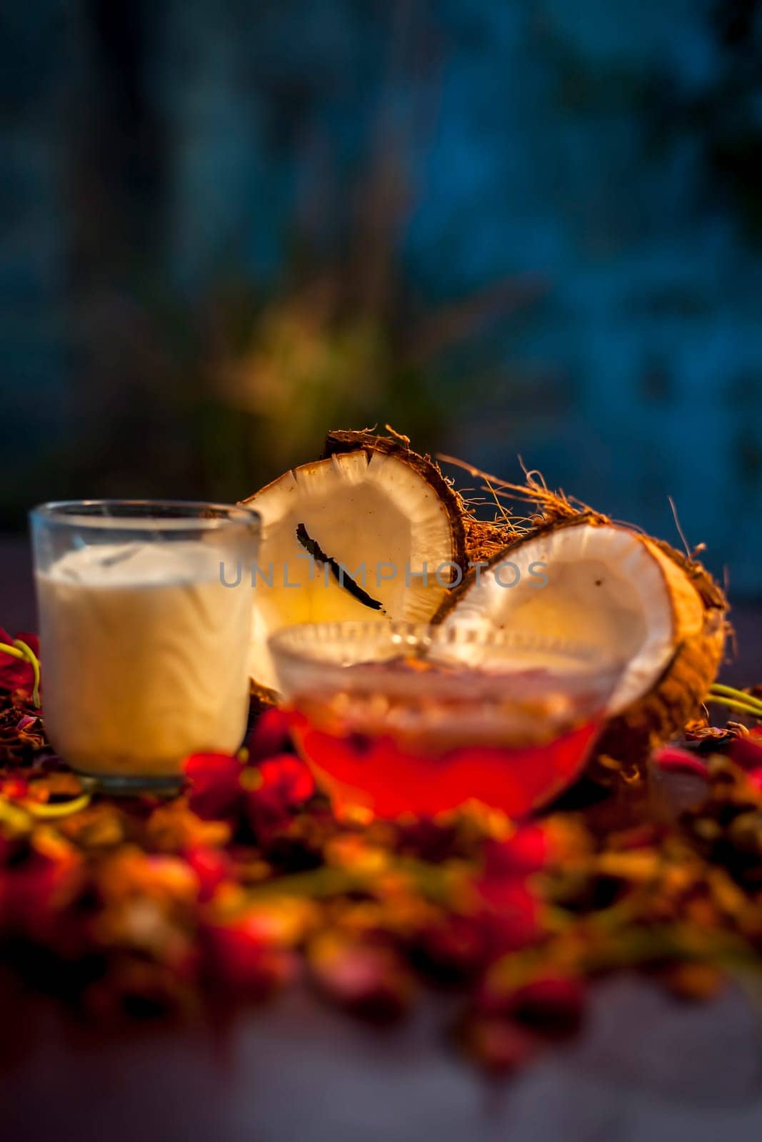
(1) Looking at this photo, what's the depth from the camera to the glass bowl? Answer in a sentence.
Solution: The image puts the glass bowl at a depth of 520 mm.
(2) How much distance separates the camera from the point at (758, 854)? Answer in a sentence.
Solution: The estimated depth of the point at (758, 854) from the camera is 514 mm.
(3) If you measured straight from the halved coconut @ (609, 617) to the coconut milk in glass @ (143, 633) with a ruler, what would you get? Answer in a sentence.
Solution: The real-world distance between the halved coconut @ (609, 617) and the coconut milk in glass @ (143, 633) is approximately 173 mm.
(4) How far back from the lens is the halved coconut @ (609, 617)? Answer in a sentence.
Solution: From the viewpoint of this photo, the halved coconut @ (609, 617) is 641 mm away.
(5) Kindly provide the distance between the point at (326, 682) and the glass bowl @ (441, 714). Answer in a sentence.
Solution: Between the point at (326, 682) and the glass bowl @ (441, 714), the distance is 37 mm.
